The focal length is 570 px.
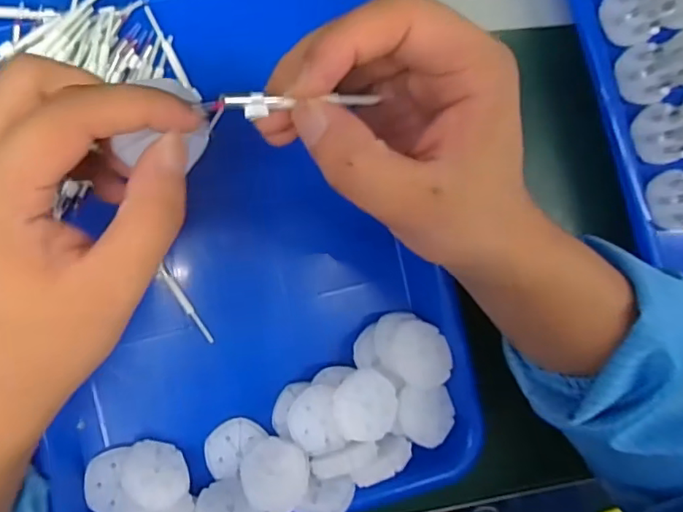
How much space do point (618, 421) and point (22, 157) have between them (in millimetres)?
289

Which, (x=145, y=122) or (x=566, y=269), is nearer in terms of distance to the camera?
(x=145, y=122)

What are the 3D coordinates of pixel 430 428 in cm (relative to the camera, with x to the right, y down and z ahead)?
(4.8, 9.9, 34.3)

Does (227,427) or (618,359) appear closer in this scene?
(618,359)

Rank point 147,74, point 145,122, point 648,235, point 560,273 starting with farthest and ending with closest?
point 648,235, point 147,74, point 560,273, point 145,122

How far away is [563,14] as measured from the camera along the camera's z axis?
38.4 cm

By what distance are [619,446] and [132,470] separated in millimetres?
245

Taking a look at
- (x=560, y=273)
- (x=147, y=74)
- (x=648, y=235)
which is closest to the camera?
(x=560, y=273)

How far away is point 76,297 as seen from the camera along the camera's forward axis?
192mm

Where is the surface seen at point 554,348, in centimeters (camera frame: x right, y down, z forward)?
(10.3, 4.6, 30.8)

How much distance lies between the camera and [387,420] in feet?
1.073

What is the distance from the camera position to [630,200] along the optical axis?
385mm

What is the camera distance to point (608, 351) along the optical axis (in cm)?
29.1

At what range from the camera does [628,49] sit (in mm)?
400

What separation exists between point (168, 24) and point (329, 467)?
0.292 m

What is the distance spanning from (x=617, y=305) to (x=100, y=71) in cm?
28.7

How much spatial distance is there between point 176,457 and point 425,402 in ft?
0.480

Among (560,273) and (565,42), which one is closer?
(560,273)

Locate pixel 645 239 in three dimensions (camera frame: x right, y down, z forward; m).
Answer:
(0.181, -0.011, 0.384)

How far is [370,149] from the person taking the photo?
20.2cm

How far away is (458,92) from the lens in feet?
0.704

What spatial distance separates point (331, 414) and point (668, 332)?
0.165m

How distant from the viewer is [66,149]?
179 mm
